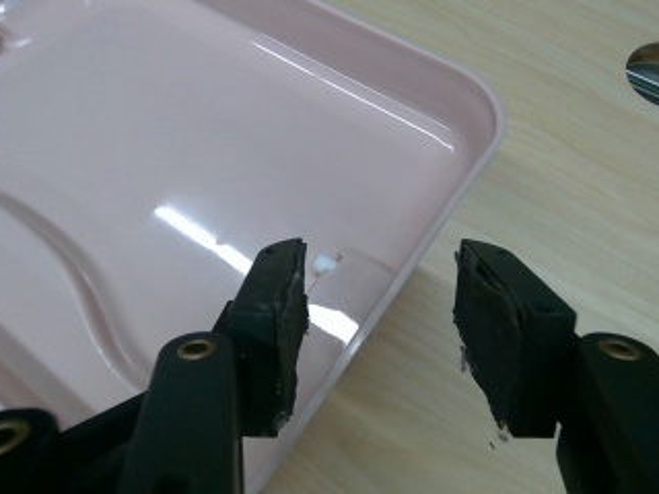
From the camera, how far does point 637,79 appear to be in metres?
0.267

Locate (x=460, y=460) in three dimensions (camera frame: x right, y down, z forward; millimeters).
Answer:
(58, 95, 197)

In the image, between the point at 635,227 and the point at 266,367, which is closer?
the point at 266,367

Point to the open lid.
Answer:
[165,155]

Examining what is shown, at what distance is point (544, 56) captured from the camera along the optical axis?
0.888 ft

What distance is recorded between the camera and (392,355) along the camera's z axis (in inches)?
8.51

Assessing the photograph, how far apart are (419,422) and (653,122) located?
0.214 metres

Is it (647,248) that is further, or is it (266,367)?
(647,248)

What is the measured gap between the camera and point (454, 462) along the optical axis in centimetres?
19.8

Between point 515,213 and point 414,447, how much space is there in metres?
0.130

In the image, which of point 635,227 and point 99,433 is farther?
point 635,227

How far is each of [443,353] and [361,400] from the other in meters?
0.045

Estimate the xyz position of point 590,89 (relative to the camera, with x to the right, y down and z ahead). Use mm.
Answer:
(155, -94, 260)

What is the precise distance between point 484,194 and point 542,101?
7.2 cm

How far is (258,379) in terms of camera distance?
75mm

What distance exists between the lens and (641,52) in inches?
10.64

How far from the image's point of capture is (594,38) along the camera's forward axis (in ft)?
0.896

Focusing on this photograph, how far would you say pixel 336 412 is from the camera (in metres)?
0.209

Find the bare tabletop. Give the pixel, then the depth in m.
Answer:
(627, 206), 0.232 m
